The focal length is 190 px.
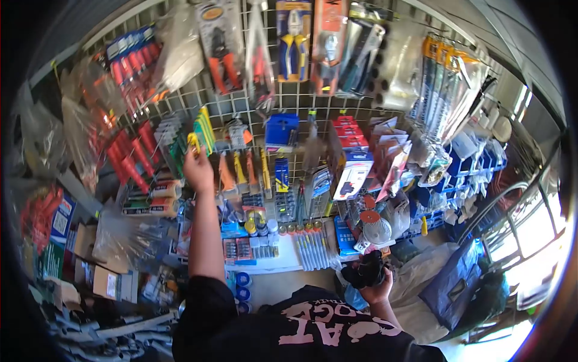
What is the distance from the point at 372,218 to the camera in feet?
2.891

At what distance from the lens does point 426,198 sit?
2.957 ft

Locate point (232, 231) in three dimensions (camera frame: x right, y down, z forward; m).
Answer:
(-0.364, 0.350, 1.106)

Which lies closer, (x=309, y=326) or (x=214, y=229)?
(x=309, y=326)

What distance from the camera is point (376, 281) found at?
0.425 m

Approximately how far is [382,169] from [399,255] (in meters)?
1.173

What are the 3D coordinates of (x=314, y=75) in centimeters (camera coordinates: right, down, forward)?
(7.0, -28.1, 46.0)

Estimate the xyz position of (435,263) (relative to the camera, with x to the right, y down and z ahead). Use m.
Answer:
(1.157, 0.681, 1.003)

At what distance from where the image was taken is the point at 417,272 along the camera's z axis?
1041 millimetres

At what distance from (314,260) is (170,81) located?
1230 millimetres

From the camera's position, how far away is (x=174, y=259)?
37.20 inches

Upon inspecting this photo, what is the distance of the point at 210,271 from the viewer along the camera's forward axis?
15.15 inches

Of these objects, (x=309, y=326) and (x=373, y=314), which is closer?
(x=309, y=326)

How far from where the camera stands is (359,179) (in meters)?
0.563

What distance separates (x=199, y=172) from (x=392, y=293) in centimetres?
154.6

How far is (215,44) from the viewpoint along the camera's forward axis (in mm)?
316

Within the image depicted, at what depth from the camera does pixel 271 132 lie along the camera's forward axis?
58.9 cm

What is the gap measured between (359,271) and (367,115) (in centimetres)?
54.4

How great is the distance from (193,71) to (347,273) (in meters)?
0.694

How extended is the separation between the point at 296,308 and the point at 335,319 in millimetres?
115

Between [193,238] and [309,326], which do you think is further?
[193,238]
